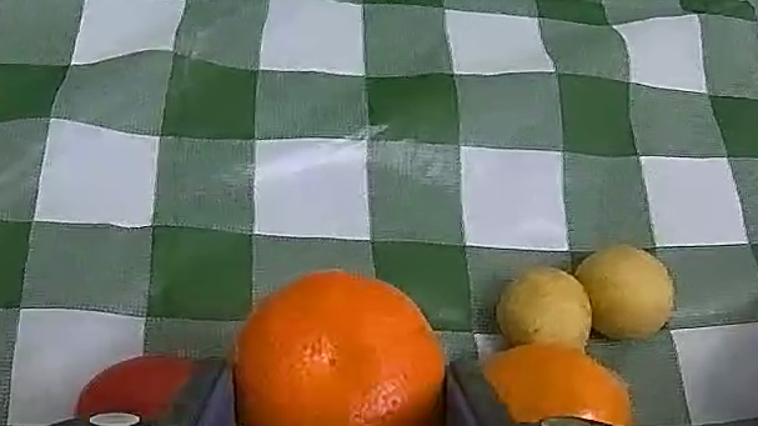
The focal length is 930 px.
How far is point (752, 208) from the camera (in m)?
0.28
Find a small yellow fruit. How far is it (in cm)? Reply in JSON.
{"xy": [546, 306], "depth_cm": 23.6}
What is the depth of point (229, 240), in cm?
25.1
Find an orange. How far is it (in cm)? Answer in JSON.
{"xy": [339, 369], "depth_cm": 13.8}
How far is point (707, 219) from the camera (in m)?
0.28
